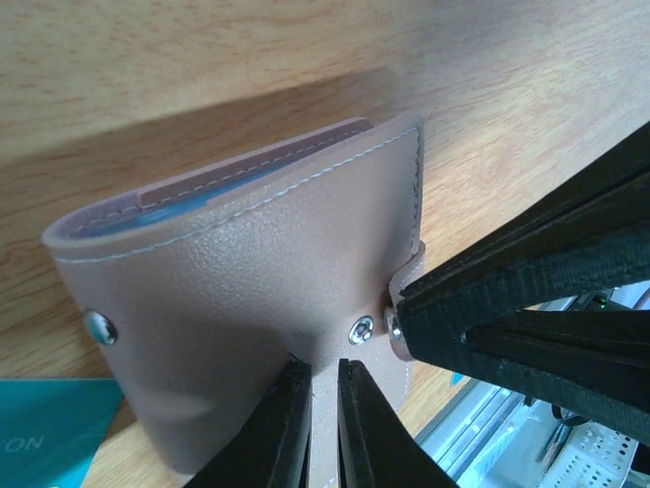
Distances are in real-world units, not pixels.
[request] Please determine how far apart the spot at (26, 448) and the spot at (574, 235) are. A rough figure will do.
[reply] 10 cm
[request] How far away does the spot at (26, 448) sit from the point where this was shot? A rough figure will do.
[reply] 7 cm
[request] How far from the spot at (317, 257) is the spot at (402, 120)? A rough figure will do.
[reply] 4 cm
